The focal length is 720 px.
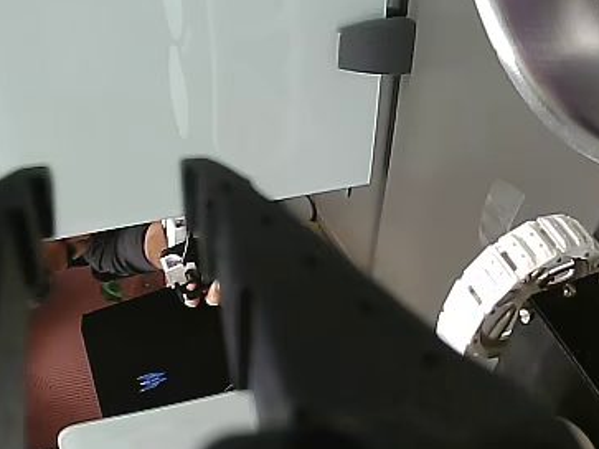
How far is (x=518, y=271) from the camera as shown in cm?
38.1

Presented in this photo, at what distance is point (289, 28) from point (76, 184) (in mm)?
222

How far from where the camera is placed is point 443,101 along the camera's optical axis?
1.881 feet

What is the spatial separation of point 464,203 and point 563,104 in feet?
0.816

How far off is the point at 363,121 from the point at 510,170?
0.181 metres

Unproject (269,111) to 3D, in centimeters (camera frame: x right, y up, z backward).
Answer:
(-2.5, 9.7, -61.0)

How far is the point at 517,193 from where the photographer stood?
504 mm

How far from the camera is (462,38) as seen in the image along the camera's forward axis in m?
0.528

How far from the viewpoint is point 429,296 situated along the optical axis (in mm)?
642

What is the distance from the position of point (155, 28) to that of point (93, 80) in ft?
0.211

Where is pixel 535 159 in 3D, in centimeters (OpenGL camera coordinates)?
(16.8, 4.6, -47.8)

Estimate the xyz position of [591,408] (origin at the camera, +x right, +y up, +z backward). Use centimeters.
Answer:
(15.3, -9.3, -32.9)

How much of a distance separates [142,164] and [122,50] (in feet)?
0.347

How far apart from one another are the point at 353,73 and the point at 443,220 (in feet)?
0.491

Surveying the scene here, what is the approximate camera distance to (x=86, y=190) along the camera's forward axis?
0.592m

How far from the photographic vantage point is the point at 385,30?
0.584 m

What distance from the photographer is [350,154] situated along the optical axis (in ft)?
2.184

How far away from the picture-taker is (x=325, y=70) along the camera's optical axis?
0.607 m
